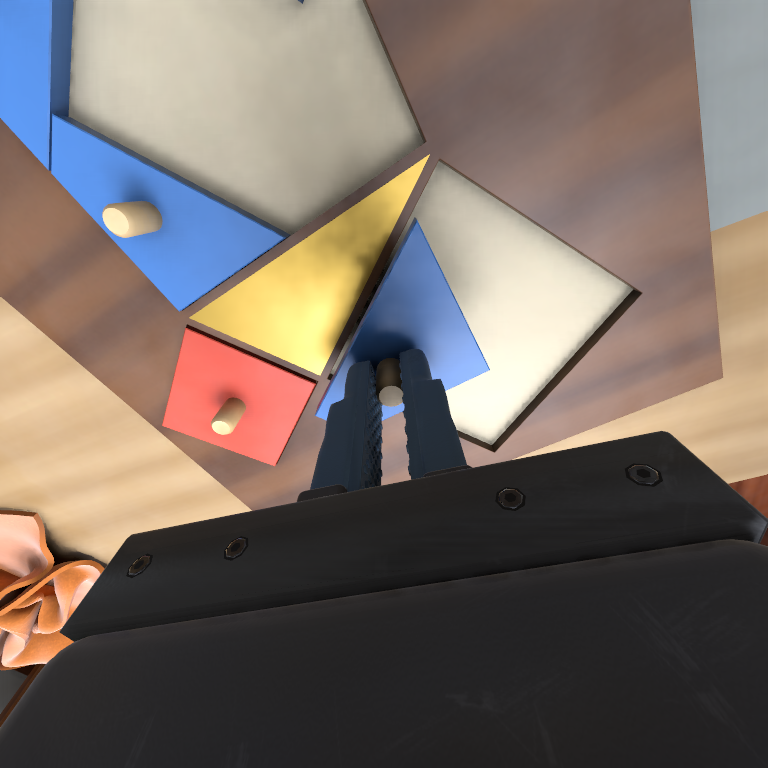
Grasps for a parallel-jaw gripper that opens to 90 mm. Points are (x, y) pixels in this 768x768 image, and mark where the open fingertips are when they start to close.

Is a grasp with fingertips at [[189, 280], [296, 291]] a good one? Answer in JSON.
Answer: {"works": false, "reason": "misses"}

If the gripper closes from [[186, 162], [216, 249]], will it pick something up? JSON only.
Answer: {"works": false, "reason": "misses"}

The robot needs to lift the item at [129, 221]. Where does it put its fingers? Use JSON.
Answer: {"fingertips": [[127, 171], [164, 256]]}

